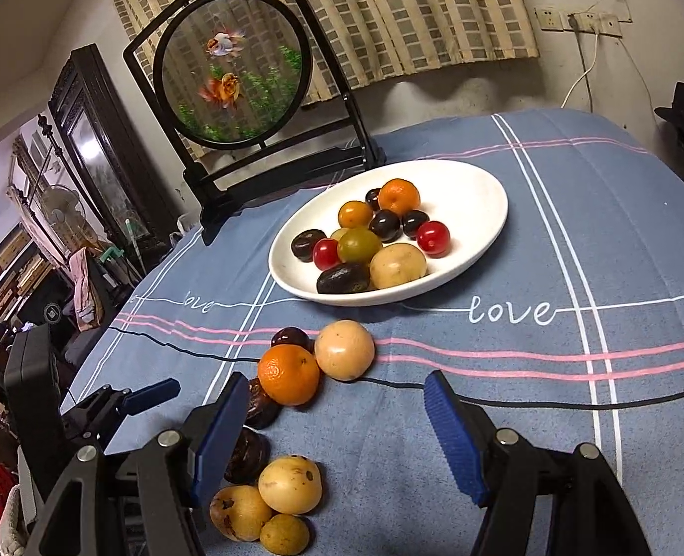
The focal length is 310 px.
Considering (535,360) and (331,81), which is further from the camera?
(331,81)

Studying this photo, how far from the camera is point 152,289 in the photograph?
19.28 inches

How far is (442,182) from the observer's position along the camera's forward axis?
345mm

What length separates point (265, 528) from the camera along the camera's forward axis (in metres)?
0.125

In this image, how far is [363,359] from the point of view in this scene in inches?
8.11

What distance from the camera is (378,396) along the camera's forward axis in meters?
0.194

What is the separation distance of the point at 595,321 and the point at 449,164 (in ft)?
0.852

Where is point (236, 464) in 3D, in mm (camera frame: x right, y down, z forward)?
(-71, 124, 170)

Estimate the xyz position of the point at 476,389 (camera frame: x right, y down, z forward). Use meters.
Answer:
(0.083, 0.068, 0.168)

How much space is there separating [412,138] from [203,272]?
438 millimetres

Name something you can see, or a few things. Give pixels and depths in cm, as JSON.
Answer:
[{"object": "white oval ceramic plate", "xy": [472, 191], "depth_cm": 30.6}]

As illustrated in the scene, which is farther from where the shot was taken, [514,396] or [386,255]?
[386,255]

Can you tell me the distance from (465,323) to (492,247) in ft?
0.277

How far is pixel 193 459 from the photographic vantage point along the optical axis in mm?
62

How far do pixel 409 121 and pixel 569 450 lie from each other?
1.112 metres

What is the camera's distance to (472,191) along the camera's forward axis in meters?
0.306

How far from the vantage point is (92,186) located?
138.9cm

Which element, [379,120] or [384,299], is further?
[379,120]
